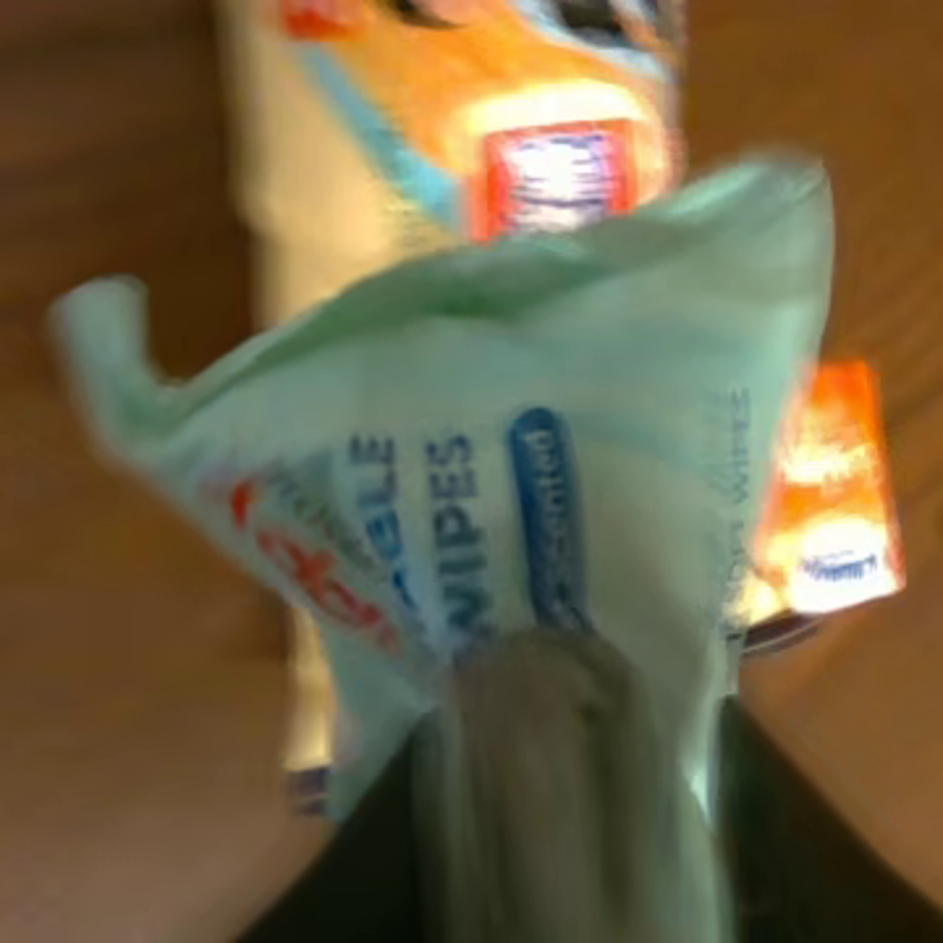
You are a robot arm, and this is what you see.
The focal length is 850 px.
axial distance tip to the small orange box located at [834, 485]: 16 centimetres
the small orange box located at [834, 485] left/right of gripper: Right
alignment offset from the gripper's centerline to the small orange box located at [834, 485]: Right 8 centimetres, down 4 centimetres
